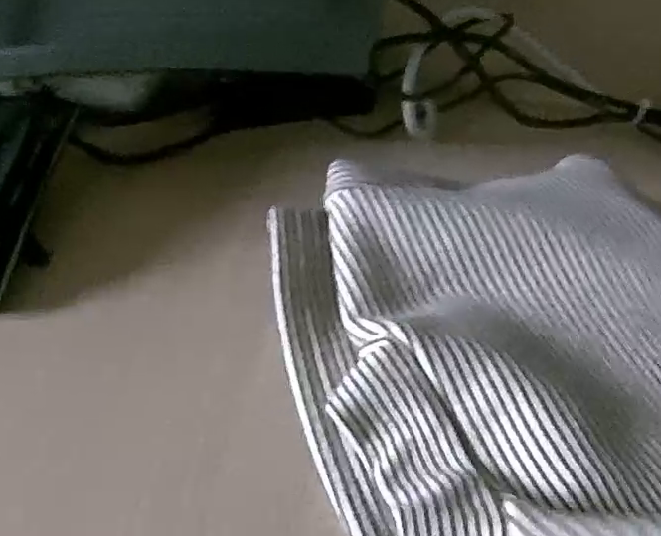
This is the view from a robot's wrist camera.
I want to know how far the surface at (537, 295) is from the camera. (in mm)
283
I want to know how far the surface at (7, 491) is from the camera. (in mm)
261
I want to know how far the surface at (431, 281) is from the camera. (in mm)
299
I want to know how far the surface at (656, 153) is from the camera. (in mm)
493
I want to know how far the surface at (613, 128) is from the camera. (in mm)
515
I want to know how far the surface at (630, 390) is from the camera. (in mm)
244
